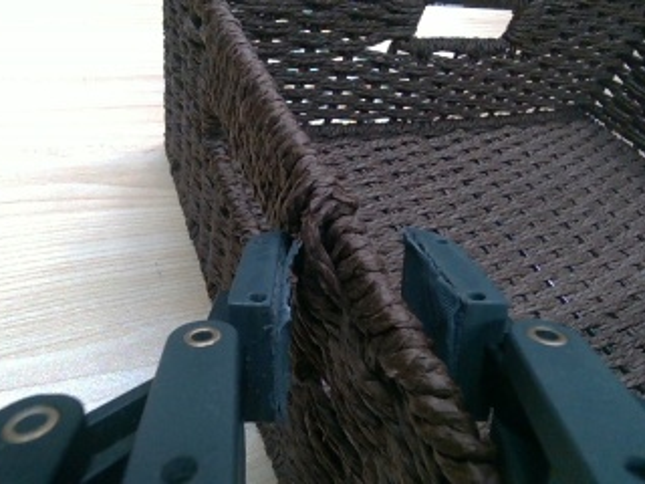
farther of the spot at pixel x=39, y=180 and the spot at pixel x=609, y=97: the spot at pixel x=609, y=97
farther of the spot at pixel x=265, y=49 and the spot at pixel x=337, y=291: the spot at pixel x=265, y=49
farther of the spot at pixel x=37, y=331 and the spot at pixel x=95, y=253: the spot at pixel x=95, y=253
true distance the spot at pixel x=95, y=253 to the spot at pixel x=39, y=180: 0.059 meters
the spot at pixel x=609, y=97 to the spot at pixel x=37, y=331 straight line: 0.426 meters
